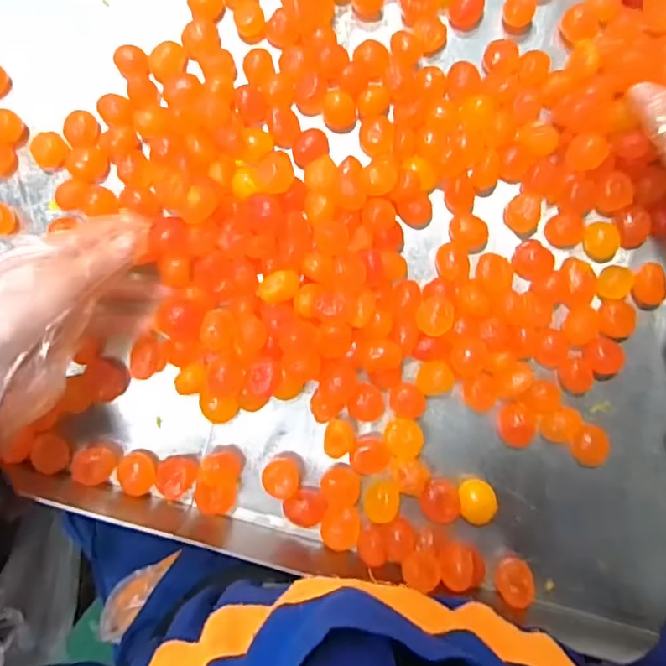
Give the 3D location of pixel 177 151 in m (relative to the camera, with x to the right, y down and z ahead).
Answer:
(-0.109, -0.127, 0.369)

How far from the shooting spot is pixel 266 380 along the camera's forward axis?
36.9cm

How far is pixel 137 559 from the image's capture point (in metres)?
0.436

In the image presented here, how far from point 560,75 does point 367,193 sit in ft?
0.539

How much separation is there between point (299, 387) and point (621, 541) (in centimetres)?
24.0

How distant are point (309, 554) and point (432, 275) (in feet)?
0.679

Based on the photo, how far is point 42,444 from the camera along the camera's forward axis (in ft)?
1.269

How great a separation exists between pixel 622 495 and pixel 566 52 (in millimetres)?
312

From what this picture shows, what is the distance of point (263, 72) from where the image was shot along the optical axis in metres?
0.377

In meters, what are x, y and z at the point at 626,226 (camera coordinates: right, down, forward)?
(0.202, -0.076, 0.389)

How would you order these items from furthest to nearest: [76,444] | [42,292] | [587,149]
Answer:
[76,444], [587,149], [42,292]

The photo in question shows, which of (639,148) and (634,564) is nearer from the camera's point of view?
(639,148)

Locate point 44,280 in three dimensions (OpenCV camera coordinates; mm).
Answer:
(-157, -29, 295)

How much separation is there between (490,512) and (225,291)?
229mm

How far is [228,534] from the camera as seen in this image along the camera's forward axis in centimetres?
40.1

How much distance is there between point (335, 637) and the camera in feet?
0.785

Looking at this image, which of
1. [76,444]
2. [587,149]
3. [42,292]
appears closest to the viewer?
[42,292]

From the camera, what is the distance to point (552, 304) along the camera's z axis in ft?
1.280

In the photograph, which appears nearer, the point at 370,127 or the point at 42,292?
the point at 42,292

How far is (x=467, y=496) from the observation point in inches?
15.74

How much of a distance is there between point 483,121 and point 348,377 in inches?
7.86

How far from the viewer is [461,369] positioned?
37.7 cm

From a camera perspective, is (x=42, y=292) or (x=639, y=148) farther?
(x=639, y=148)
